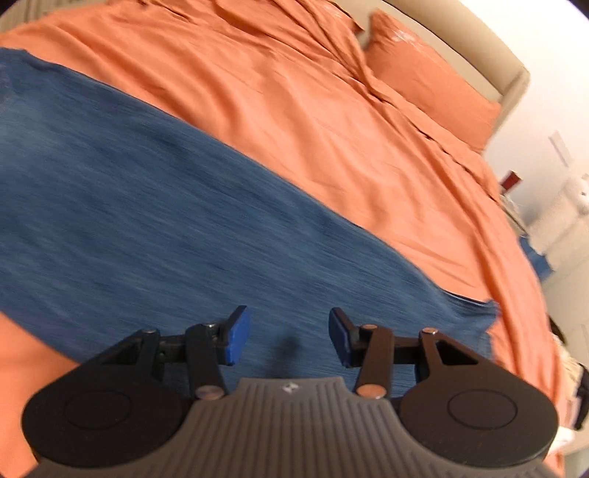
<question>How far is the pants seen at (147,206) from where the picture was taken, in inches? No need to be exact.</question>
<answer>Roughly 8 in.</answer>
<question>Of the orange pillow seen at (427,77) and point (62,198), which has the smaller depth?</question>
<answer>Looks like point (62,198).</answer>
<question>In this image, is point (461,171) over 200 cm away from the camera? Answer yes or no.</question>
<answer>no</answer>
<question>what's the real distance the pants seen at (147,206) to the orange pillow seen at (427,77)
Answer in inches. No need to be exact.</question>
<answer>About 39 in apart.</answer>
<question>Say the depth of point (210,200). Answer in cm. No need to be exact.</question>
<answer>I'd estimate 23 cm.</answer>
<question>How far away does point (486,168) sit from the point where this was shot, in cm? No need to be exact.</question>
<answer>I'd say 77 cm.</answer>
